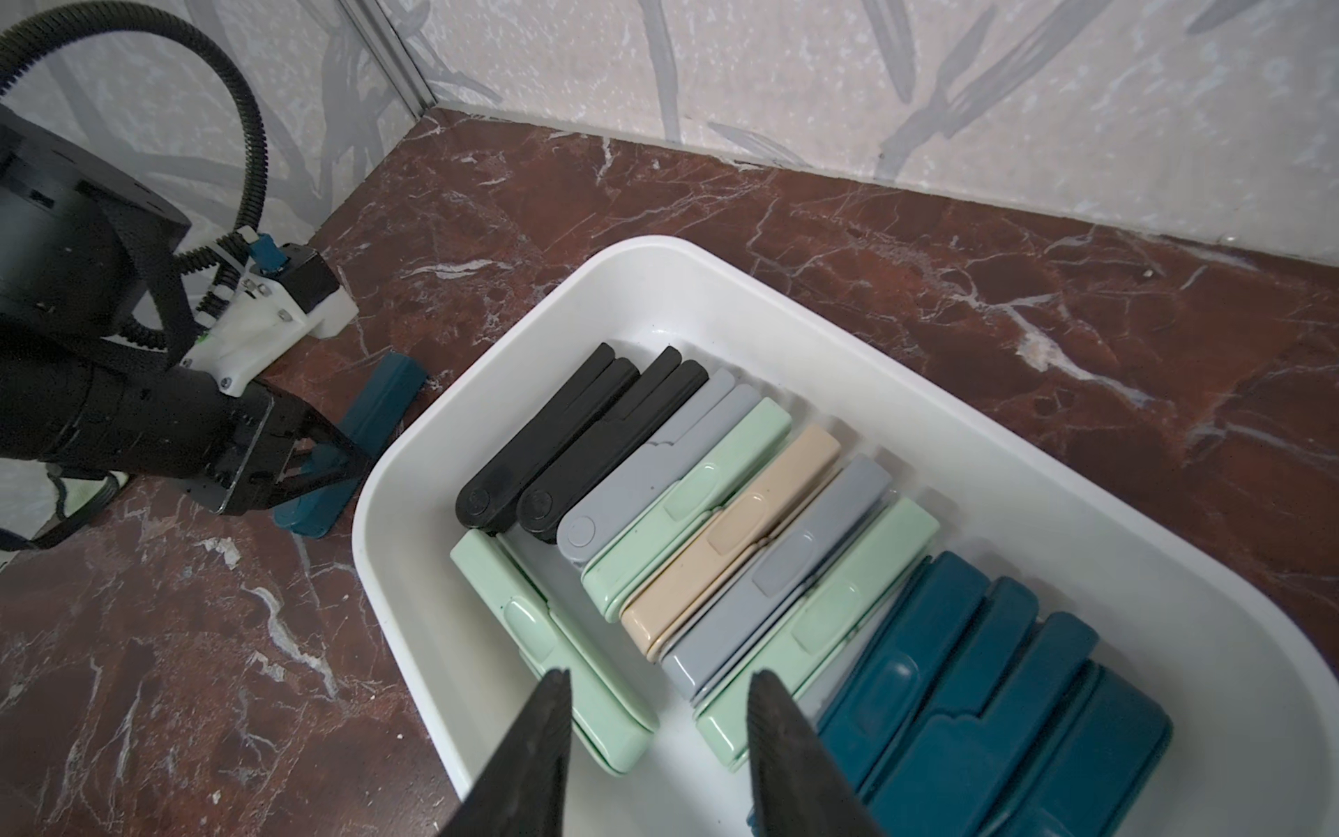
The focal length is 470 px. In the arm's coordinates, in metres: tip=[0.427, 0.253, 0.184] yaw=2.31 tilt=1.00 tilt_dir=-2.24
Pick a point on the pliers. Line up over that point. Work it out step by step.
Pliers: pixel (732, 536)
Where the gripper would land: (731, 701)
Offset right in the picture ≈ 0.006 m
Offset up in the picture ≈ 0.069 m
Picture right, in the arm's axes = (cos(yaw), sin(yaw)) = (cos(2.31), sin(2.31)) = (-0.674, 0.739)
Picture up, in the arm's axes = (-sin(yaw), cos(yaw)) = (-0.739, -0.674)
Move = offset right × picture right + offset up × picture up = 0.006 × (-0.674, 0.739) + 0.069 × (-0.739, -0.674) = (-0.055, -0.042) m
New position = tip + move = (0.427, 0.253) + (-0.055, -0.042) = (0.372, 0.211) m
Length of the move = √((-0.055)² + (-0.042)²) = 0.069 m
Lined up to begin with (within 0.02 m)? 0.069 ≥ 0.02, so no
